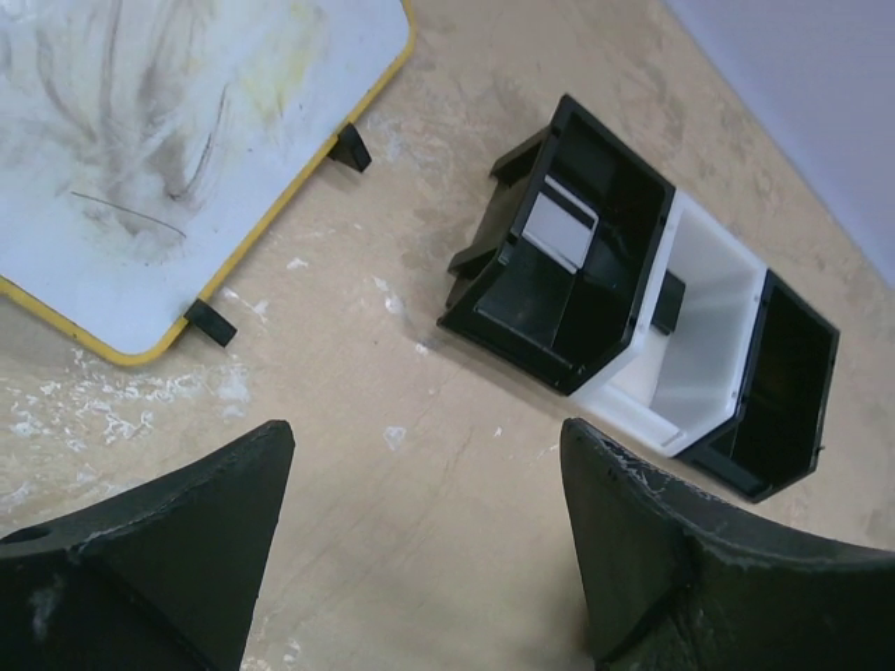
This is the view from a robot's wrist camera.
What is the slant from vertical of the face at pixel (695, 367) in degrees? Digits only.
1

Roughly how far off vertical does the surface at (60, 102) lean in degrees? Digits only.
56

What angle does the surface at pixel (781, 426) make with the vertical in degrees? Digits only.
5

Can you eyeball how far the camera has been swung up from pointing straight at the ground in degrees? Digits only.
28

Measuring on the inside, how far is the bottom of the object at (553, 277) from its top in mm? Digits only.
76

